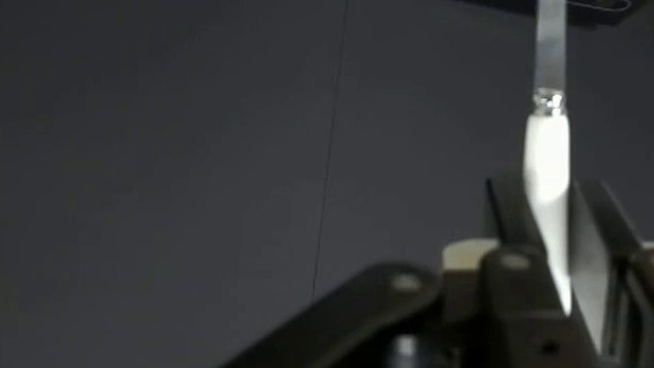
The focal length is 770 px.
* **shallower of pixel (16, 330) and pixel (616, 268):** pixel (616, 268)
* **camera depth of pixel (280, 158):** 0.742 m
* **spatial distance pixel (616, 268) to pixel (16, 330):** 0.645 m
* **pixel (198, 126) distance from viewpoint:** 0.731 m
* **lens-to-pixel (216, 0) distance:** 0.744 m
